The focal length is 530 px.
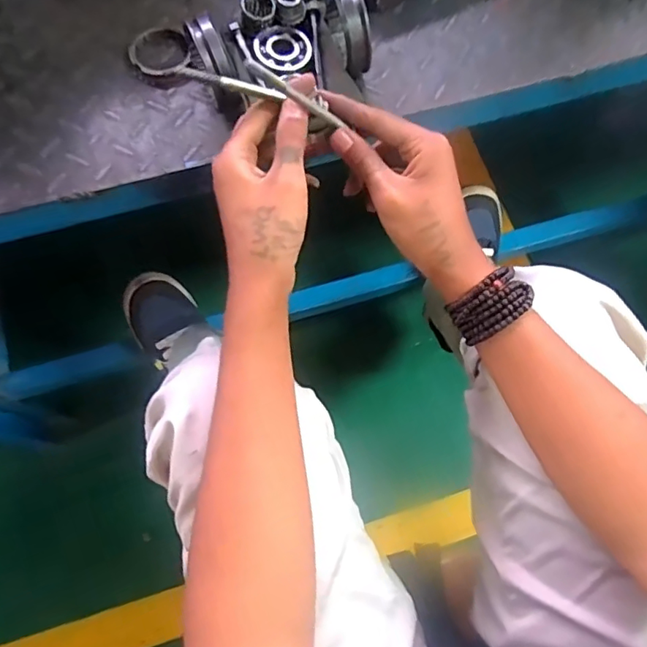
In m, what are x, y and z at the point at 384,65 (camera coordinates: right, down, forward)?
(0.061, -0.252, 0.530)

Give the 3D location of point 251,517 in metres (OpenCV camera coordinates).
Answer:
(-0.047, 0.129, 0.346)

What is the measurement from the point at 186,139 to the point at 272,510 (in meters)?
0.345

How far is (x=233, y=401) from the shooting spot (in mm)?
359

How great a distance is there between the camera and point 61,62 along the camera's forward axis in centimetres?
53.7

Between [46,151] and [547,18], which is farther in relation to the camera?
[547,18]

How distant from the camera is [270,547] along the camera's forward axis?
0.345 m

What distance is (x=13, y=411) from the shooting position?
0.970m

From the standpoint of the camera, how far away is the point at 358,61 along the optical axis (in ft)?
1.580

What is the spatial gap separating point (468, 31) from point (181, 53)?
28.6 centimetres

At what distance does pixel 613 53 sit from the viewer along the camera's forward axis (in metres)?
0.522

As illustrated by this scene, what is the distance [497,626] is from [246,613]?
0.888 feet

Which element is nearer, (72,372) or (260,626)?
(260,626)

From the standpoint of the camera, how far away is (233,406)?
0.359 m

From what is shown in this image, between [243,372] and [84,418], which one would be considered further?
[84,418]

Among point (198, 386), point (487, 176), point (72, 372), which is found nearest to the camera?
point (198, 386)

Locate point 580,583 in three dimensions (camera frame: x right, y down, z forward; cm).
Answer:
(20.8, 21.1, 40.5)

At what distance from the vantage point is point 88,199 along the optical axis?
489mm

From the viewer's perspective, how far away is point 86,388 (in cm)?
110.2

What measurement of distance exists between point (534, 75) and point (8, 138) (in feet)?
1.643

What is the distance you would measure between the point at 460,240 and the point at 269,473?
0.219 meters

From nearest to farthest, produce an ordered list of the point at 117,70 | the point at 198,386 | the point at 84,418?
1. the point at 198,386
2. the point at 117,70
3. the point at 84,418

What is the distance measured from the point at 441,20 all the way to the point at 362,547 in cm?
52.1
